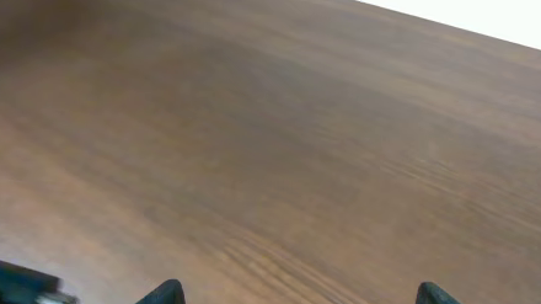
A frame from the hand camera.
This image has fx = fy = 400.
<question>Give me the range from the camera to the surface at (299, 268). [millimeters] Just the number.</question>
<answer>399</answer>
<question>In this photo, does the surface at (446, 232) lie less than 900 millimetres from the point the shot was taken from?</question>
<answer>Yes.</answer>
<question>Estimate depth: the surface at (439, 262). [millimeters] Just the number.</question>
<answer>374</answer>
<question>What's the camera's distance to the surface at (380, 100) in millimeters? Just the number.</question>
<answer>491</answer>
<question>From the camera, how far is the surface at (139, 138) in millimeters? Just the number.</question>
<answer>535</answer>
